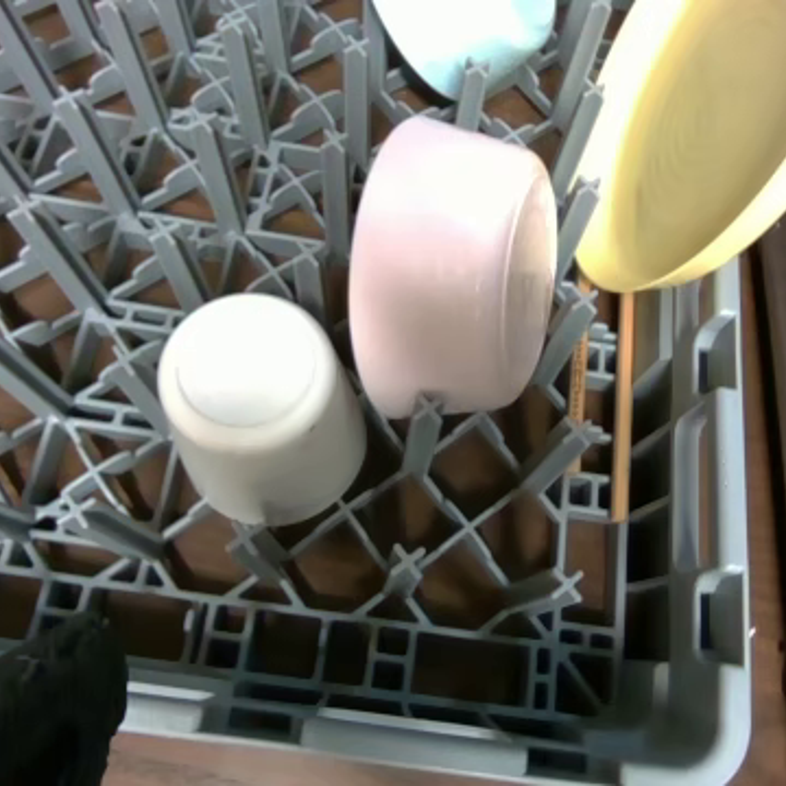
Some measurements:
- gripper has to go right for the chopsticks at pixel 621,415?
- Yes.
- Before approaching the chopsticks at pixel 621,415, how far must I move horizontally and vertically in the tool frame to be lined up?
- 8.3 cm to the right and 8.5 cm down.
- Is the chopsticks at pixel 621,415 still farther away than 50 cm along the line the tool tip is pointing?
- No.
